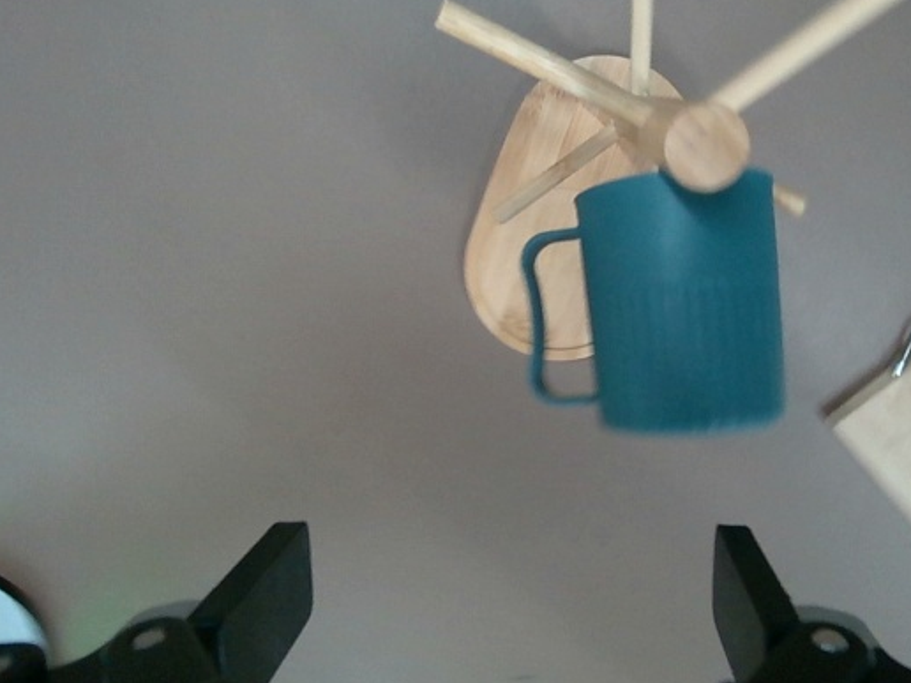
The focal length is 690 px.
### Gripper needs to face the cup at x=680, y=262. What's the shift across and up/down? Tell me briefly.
The offset is 5.5 cm right and 7.0 cm up.

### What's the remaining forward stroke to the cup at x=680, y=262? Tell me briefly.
Approx. 8.6 cm.

